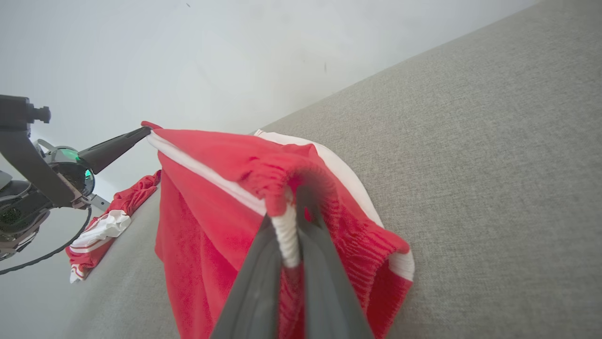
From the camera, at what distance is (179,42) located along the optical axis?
1.700 feet

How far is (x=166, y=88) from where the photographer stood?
0.614 metres

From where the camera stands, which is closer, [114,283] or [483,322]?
[483,322]

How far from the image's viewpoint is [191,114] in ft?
2.147

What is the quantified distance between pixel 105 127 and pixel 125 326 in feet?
2.656

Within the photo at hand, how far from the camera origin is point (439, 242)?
0.416 ft

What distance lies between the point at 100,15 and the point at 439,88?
74.8cm

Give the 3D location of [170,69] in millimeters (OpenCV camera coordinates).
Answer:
(-332, -298, 572)

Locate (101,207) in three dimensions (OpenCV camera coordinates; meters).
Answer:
(-0.912, 0.094, 1.019)

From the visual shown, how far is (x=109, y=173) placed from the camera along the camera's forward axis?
979 millimetres

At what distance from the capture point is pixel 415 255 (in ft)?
0.426

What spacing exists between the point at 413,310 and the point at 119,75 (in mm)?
847

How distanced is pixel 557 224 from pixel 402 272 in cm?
7.6

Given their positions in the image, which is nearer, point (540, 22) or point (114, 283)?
point (540, 22)

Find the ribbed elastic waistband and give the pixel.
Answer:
(305, 181)

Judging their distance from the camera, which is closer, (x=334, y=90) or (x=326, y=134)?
(x=326, y=134)

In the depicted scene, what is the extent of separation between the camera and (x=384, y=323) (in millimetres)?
116

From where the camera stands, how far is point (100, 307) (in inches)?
12.15
